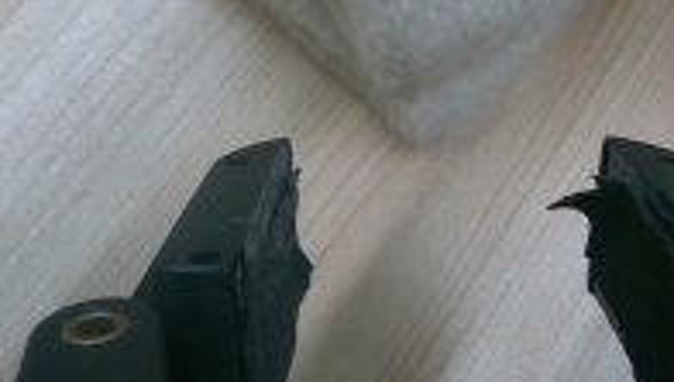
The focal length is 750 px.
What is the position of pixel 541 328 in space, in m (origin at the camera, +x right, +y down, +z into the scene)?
(0.038, 0.026, 0.135)

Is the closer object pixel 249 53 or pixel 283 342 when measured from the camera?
pixel 283 342

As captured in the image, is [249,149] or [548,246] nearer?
[249,149]

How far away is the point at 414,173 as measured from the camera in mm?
141

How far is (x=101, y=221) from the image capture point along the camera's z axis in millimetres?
130

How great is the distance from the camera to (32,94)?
0.445 ft

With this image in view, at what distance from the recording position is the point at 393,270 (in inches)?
5.31

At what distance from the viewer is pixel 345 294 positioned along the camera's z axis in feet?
0.434

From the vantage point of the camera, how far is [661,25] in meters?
0.158

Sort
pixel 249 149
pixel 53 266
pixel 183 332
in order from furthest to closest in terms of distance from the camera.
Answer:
pixel 53 266 → pixel 249 149 → pixel 183 332

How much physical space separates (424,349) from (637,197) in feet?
0.185

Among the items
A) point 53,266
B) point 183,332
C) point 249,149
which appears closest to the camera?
point 183,332

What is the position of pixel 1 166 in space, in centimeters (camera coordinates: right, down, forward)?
(-5.7, -0.4, 13.1)

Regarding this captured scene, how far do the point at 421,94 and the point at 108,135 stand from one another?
56 millimetres

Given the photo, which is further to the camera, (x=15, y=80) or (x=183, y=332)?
(x=15, y=80)

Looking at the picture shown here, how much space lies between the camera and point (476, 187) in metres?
0.142

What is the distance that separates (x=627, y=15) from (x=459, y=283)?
7.2 cm

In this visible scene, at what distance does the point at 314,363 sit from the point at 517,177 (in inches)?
2.08

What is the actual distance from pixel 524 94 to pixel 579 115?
12 millimetres

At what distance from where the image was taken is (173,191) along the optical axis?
13.3cm

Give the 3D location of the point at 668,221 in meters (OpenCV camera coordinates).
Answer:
(0.037, 0.003, 0.080)

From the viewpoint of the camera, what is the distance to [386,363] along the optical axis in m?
0.130

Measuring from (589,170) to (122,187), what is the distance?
3.49 inches
